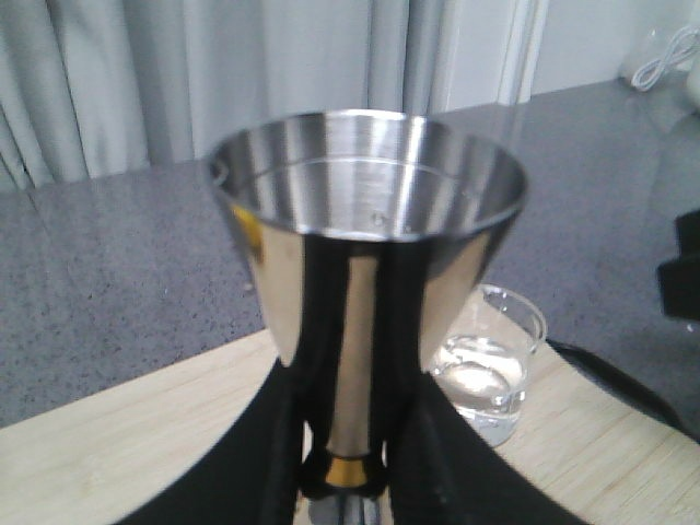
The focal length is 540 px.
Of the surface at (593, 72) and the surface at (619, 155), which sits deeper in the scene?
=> The surface at (593, 72)
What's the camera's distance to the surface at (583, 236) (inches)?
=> About 19.1 in
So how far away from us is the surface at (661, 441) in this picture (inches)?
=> About 10.5 in
